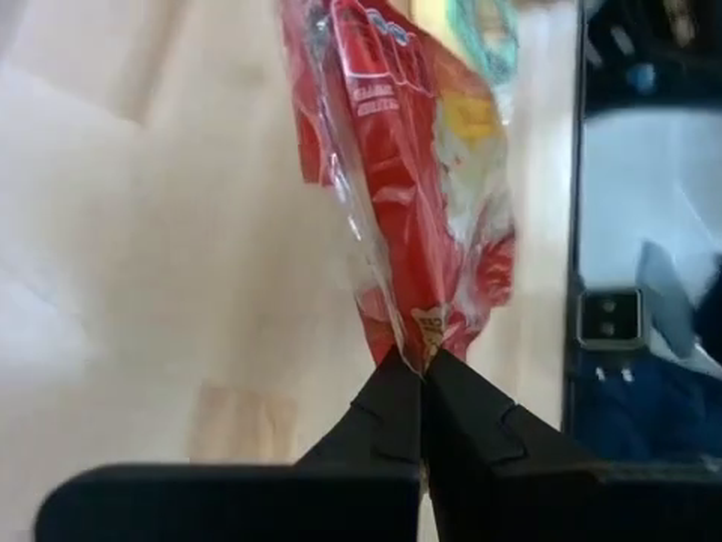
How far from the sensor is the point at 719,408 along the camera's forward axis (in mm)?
607

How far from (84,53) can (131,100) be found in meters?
0.019

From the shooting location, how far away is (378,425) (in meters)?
0.067

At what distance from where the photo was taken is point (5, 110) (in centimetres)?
14.4

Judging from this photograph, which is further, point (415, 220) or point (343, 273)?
point (343, 273)

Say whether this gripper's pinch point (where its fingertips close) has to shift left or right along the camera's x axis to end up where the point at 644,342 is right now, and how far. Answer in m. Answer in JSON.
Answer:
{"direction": "right", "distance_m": 0.179}

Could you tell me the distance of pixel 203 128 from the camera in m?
0.186

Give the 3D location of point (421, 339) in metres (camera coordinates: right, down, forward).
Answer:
(0.012, 0.014, 0.098)

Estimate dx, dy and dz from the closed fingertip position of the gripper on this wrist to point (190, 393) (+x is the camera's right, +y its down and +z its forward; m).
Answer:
(-0.073, 0.023, 0.062)

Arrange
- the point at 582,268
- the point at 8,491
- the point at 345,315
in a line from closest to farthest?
the point at 8,491 → the point at 345,315 → the point at 582,268

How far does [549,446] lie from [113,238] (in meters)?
0.148

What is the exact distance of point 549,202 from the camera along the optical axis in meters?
0.371

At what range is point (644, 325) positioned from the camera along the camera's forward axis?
0.325m

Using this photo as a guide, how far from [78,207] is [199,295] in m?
0.048

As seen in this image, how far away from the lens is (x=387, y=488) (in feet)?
0.113

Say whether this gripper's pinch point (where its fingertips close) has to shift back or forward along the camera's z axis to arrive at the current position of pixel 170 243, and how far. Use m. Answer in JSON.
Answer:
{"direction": "forward", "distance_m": 0.064}

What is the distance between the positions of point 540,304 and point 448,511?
29.1 centimetres

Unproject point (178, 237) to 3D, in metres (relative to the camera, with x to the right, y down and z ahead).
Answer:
(-0.065, -0.012, 0.175)

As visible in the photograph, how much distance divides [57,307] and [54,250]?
17 millimetres

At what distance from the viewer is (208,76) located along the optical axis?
0.623ft

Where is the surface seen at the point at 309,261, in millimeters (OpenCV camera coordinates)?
(-22, -4, 213)

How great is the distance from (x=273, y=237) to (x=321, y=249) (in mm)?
25

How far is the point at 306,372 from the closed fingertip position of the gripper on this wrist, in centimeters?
10.5

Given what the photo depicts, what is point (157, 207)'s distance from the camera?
0.561 ft

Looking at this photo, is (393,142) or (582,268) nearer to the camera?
(393,142)

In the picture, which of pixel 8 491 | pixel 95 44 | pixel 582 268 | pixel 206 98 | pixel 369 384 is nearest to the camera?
pixel 369 384
